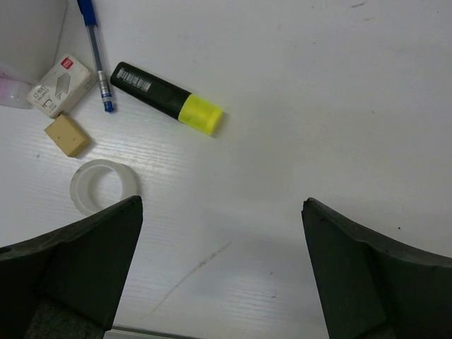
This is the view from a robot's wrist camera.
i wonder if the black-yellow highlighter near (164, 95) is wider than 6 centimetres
no
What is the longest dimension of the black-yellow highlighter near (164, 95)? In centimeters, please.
10.6 centimetres
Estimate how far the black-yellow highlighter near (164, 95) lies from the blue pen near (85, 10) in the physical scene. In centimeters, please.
11.4 centimetres
